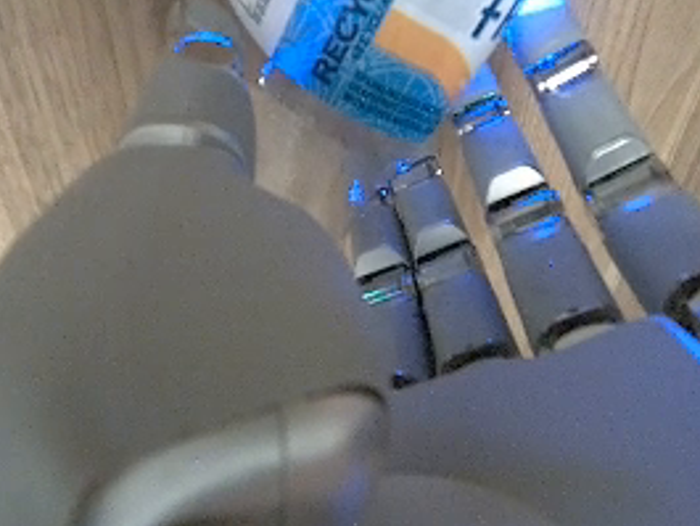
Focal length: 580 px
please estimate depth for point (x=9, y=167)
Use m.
0.185
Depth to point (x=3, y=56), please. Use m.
0.161
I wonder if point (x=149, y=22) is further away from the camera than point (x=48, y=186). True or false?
False.
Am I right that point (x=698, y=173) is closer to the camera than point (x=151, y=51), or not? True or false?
False.
